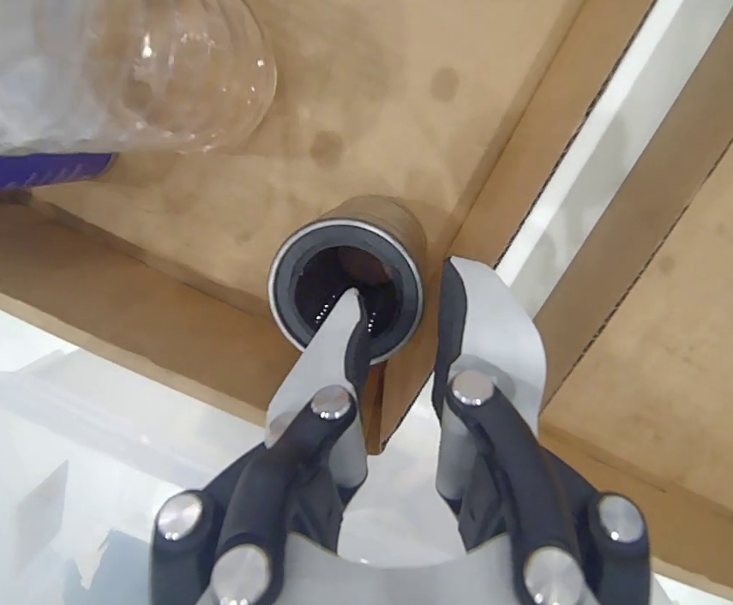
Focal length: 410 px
### Which is the closer of the two, the spot at pixel <441, 121> or the spot at pixel <153, 270>?
The spot at pixel <441, 121>.

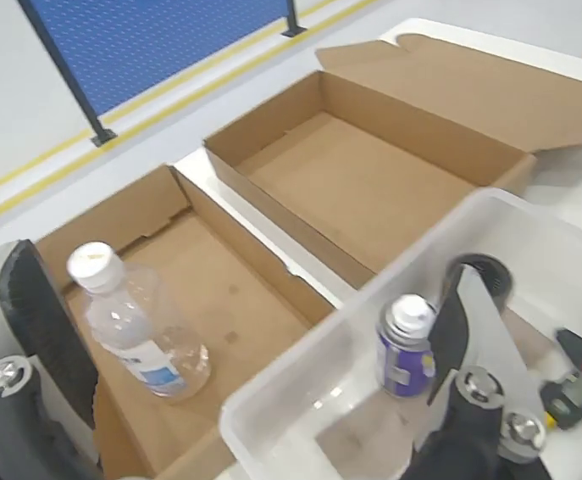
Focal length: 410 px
### Which is the closer of the two, the spot at pixel <363, 131> or the spot at pixel <498, 159>?
The spot at pixel <498, 159>.

